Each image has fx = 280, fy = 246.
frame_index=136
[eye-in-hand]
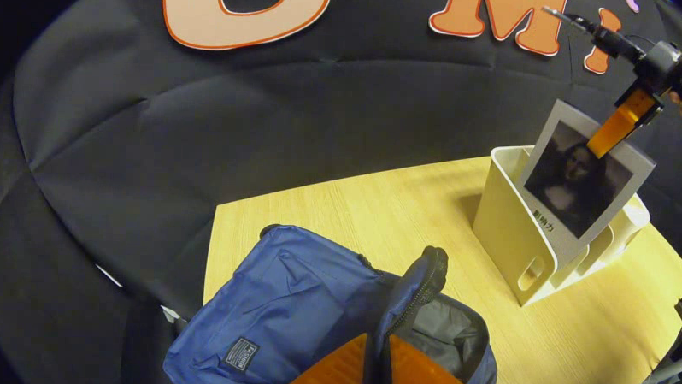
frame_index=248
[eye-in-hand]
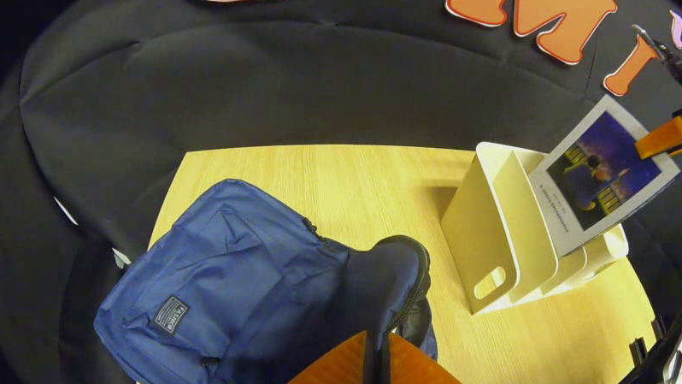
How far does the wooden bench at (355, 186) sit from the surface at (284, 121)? 219 mm
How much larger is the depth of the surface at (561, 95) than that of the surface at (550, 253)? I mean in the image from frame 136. 252 mm
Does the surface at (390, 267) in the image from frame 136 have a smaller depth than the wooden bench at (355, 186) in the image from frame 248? yes
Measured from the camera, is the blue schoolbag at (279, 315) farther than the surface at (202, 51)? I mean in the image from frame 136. no
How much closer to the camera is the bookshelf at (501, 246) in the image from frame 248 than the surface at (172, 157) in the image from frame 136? 171 mm
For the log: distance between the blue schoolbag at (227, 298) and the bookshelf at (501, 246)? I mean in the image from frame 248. 362 mm
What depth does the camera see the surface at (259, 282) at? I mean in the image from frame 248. 303 mm
